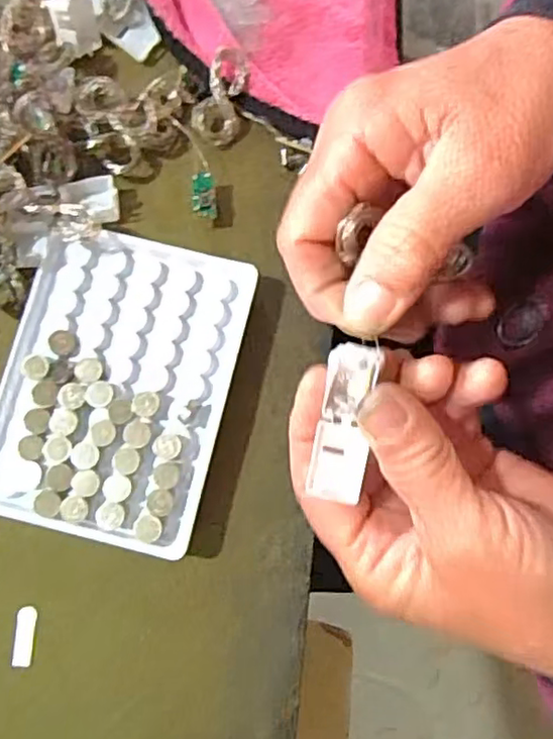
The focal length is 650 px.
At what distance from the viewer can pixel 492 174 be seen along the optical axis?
20.1cm

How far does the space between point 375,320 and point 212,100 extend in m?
0.156

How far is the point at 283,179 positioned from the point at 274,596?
0.634ft

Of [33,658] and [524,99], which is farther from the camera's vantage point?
[33,658]

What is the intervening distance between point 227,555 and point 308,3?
270 mm

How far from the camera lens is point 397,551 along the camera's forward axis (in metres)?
0.232

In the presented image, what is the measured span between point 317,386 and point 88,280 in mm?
122

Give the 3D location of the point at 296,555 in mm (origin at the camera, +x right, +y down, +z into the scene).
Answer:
(8, 81, 281)

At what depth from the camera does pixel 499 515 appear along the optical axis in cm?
21.2

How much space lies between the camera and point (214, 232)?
1.015ft

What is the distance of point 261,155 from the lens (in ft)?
1.044

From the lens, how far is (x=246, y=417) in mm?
292

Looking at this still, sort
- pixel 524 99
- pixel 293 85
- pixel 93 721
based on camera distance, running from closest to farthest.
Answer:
pixel 524 99 → pixel 93 721 → pixel 293 85

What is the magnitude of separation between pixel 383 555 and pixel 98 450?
0.396 ft

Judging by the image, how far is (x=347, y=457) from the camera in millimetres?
236

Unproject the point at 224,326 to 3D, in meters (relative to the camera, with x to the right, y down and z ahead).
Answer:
(-0.024, -0.019, 0.289)

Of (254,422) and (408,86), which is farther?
(254,422)

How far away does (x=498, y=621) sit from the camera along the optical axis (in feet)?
0.698

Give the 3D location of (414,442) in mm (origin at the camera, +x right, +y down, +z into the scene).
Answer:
(46, 25, 221)

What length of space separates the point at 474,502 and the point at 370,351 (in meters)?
0.060

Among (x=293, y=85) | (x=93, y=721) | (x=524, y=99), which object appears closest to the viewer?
(x=524, y=99)

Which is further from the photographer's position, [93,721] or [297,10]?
[297,10]

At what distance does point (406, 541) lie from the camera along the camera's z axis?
234mm
